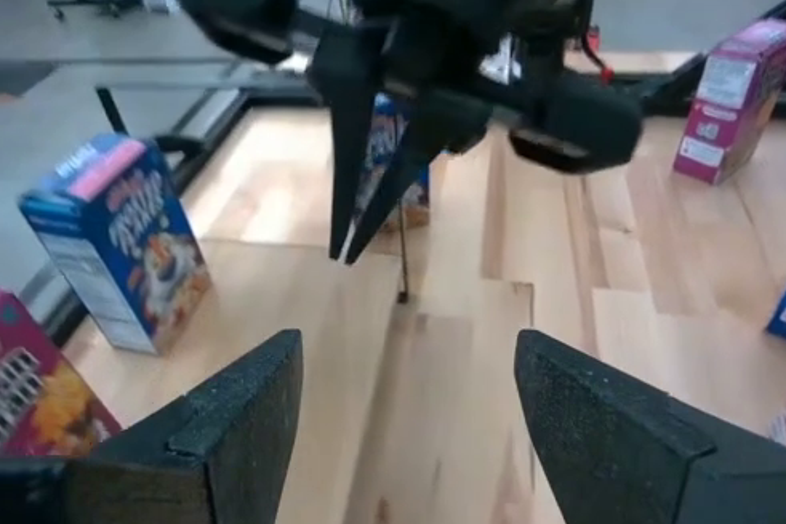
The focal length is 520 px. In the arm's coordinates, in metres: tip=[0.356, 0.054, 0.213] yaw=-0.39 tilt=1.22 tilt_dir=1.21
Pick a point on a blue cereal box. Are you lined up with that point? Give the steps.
Blue cereal box: pixel (104, 210)
Going straight down, the gripper lands: below the picture
Offset right in the picture ≈ -0.154 m
Offset up in the picture ≈ 0.156 m
Picture right, in the arm's axes = (cos(yaw), sin(yaw)) = (cos(-0.39), sin(-0.39)) = (0.925, -0.380)
Picture up, in the arm's axes = (-sin(yaw), cos(yaw)) = (0.380, 0.925)
Move = offset right × picture right + offset up × picture up = -0.154 × (0.925, -0.380) + 0.156 × (0.380, 0.925) = (-0.083, 0.203) m
New position = tip + move = (0.356, 0.054) + (-0.083, 0.203) = (0.273, 0.257) m
Distance to move = √((-0.083)² + 0.203²) = 0.219 m
Lined up (within 0.02 m)? 0.219 ≥ 0.02, so no
